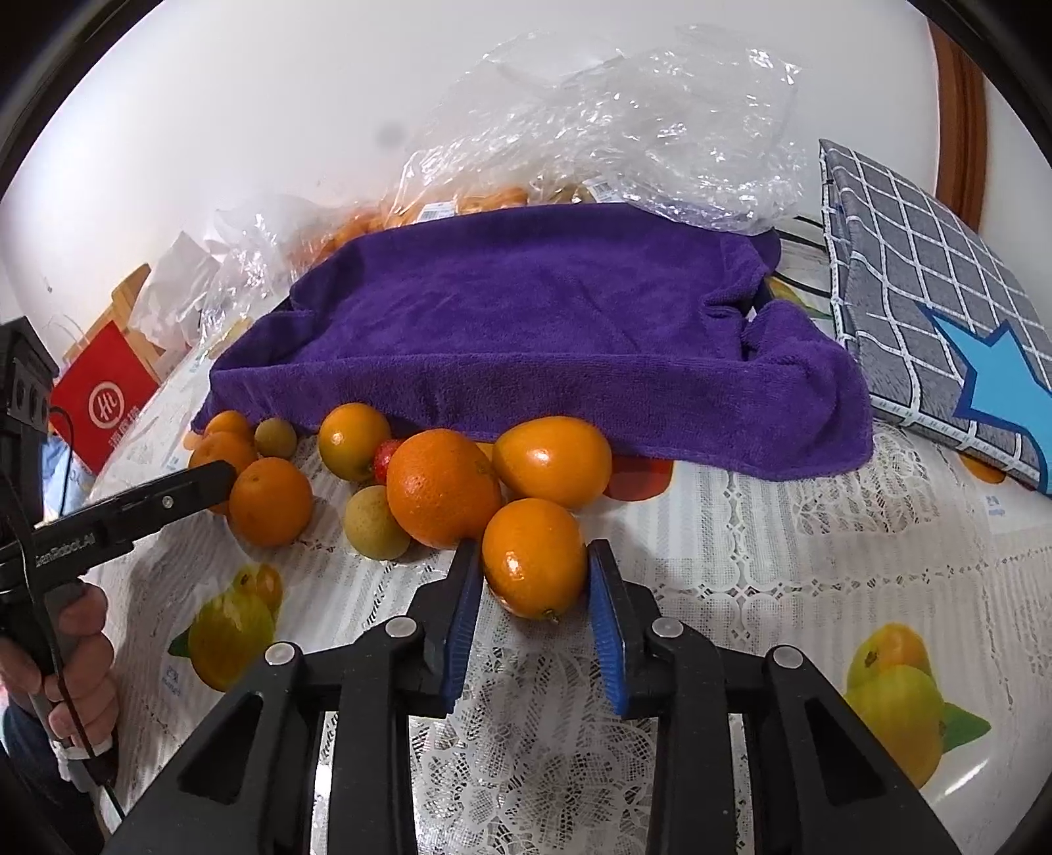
Using the orange seen at x=534, y=565 as the baseline, is the purple towel seen at x=480, y=325 closer to the camera or farther from it?
Farther.
Is the measured width of the orange seen at x=534, y=565 below 6.3 centimetres? Reply YES or NO.
YES.
in the photo, does the purple towel seen at x=480, y=325 have to go down or up to get to the orange seen at x=534, y=565?
Down.
